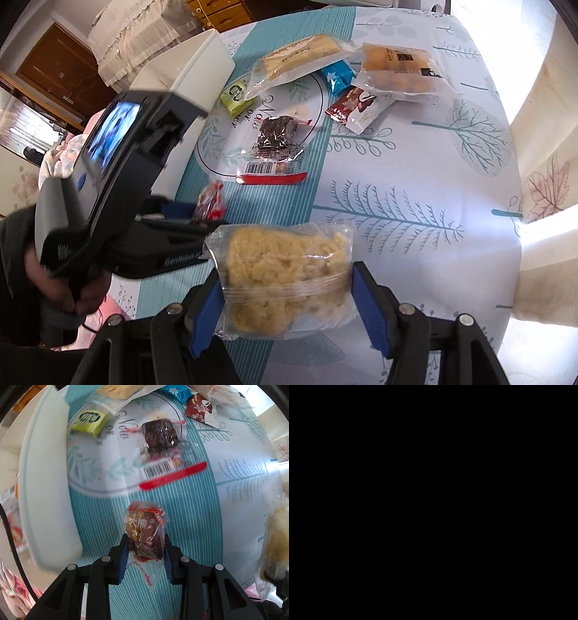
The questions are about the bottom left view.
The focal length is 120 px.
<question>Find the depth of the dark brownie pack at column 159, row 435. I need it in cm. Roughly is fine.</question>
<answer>Depth: 12 cm.</answer>
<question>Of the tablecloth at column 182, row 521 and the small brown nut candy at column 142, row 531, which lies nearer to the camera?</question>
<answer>The small brown nut candy is closest.</answer>
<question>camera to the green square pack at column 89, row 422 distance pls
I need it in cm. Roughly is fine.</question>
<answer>The green square pack at column 89, row 422 sits about 12 cm away.</answer>
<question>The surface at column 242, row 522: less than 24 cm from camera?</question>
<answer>yes</answer>
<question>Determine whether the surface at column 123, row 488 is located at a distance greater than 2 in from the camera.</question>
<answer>yes</answer>
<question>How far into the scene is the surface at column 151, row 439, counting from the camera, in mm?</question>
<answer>It's 117 mm away.</answer>
